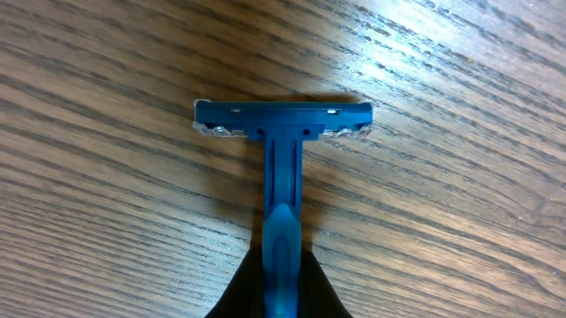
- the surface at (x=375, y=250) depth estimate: 94 millimeters
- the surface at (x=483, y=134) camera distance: 78 millimeters
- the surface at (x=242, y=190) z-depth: 86 millimeters
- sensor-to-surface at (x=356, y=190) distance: 85 millimeters
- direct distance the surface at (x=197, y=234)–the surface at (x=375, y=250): 58 millimeters
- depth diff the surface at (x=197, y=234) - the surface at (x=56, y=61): 21 millimeters
